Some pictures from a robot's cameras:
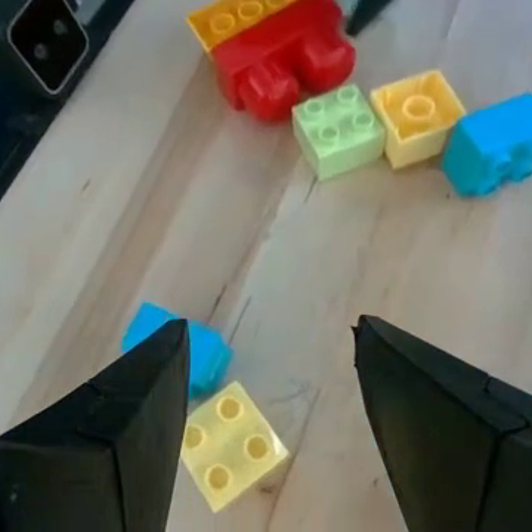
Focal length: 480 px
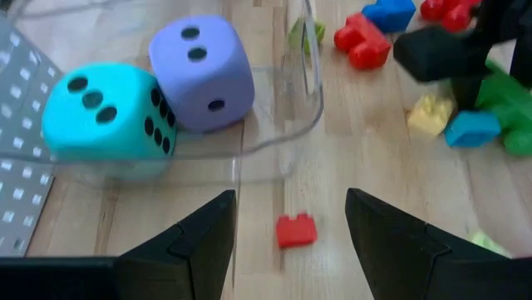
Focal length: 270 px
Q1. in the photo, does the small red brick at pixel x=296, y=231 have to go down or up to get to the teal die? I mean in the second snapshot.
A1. up

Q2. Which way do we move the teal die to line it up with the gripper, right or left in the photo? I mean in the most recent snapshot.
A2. right

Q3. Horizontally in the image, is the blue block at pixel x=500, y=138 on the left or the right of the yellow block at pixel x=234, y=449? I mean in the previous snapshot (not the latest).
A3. right

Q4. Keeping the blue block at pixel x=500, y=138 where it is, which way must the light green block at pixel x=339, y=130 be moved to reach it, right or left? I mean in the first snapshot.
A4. right

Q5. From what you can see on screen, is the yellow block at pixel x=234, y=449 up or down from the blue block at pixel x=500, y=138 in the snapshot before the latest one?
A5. down

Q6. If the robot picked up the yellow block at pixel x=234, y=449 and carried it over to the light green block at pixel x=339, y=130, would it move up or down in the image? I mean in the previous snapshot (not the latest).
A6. up

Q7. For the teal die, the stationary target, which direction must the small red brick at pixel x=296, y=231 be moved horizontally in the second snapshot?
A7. left

